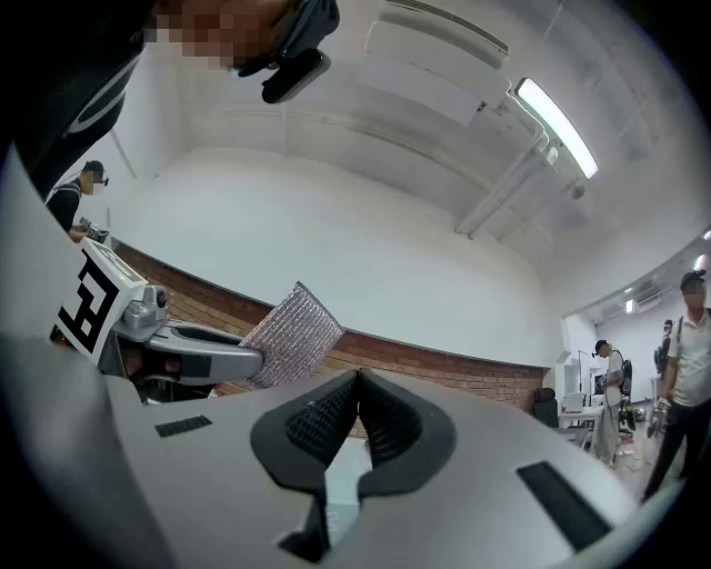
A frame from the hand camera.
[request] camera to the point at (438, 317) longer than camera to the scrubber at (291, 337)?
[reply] Yes.
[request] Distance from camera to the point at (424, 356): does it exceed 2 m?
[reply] No.
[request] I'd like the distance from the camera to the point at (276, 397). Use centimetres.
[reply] 6.0
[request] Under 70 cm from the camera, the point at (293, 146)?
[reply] No.
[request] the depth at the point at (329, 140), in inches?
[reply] 55.7
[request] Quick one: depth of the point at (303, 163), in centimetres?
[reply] 155.3
